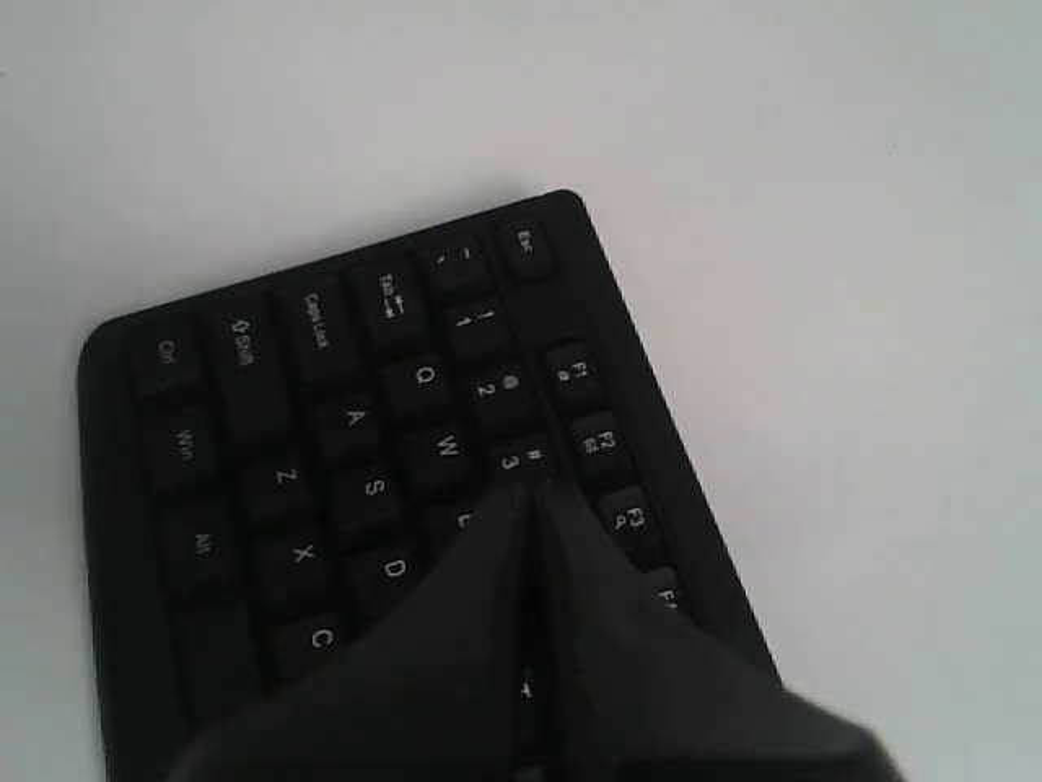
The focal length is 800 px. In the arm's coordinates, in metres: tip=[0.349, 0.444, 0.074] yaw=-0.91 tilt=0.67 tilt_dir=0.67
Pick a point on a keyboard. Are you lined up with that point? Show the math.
Keyboard: at (324, 424)
Going straight down, the gripper lands at: (521, 599)
Gap right in the image ≈ -0.049 m
Gap up in the image ≈ 0.040 m
Image right, in the arm's axes = (cos(yaw), sin(yaw)) = (cos(-0.91), sin(-0.91)) = (0.614, -0.790)
Image up, in the arm's axes = (-sin(yaw), cos(yaw)) = (0.790, 0.614)
Move = gap right × image right + gap up × image up = -0.049 × (0.614, -0.790) + 0.040 × (0.790, 0.614) = (0.002, 0.063) m
Target = tip + move = (0.349, 0.444) + (0.002, 0.063) = (0.351, 0.507) m
Length of the move = √(0.002² + 0.063²) = 0.063 m
Lined up (within 0.02 m)? 0.063 ≥ 0.02, so no
